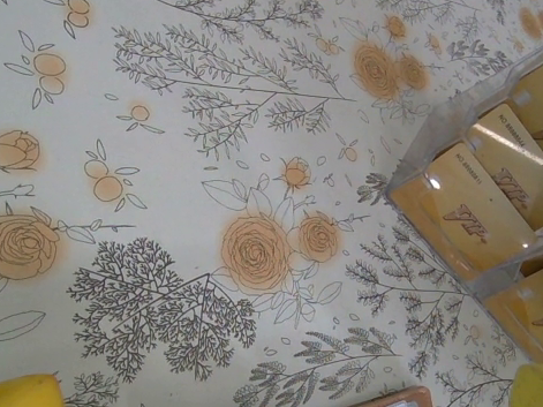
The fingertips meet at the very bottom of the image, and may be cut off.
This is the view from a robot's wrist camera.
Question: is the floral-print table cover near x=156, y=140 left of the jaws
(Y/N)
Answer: Y

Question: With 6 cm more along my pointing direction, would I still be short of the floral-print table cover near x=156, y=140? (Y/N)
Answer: Y

